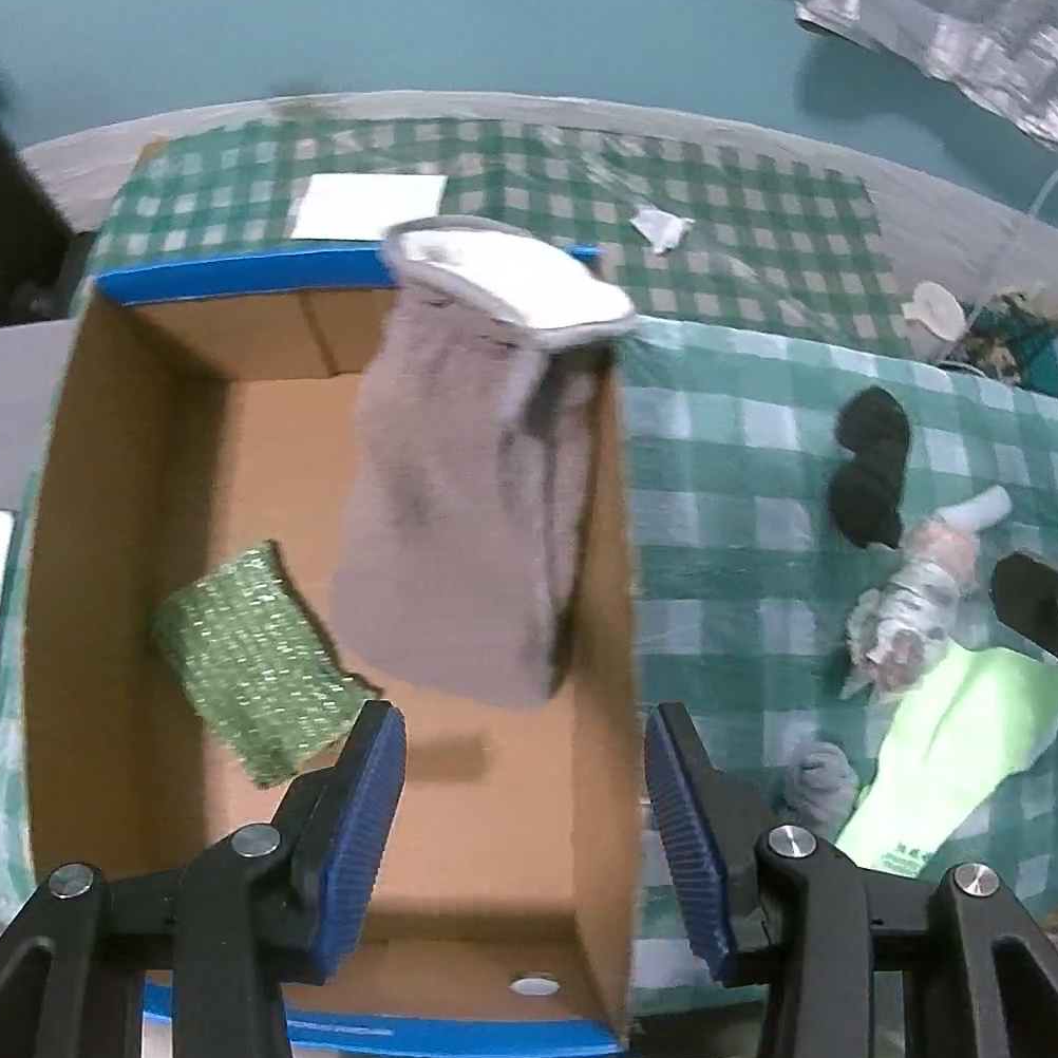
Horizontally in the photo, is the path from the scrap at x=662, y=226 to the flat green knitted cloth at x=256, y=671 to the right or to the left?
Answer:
left
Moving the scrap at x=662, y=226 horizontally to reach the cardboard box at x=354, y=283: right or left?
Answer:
left
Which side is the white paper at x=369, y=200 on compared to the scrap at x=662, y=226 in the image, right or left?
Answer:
left
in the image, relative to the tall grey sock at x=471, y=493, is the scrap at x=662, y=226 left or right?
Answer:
right
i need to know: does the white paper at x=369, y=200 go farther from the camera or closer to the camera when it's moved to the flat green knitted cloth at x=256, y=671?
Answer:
closer
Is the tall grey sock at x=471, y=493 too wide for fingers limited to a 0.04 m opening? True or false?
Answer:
true
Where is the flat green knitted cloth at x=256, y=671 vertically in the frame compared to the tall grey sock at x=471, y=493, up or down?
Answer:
down
